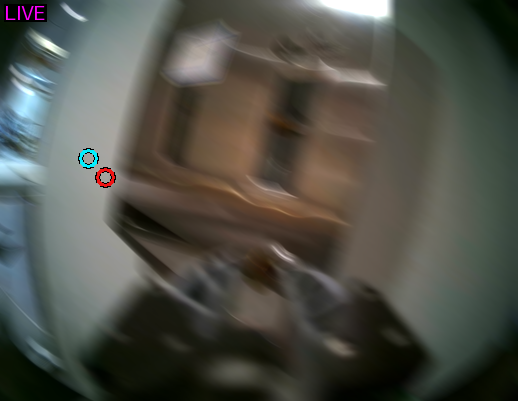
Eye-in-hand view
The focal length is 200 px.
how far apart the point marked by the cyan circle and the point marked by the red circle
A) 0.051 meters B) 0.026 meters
A
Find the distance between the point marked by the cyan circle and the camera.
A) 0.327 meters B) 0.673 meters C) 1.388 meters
A
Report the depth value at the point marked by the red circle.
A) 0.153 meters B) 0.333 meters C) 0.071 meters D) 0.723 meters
B
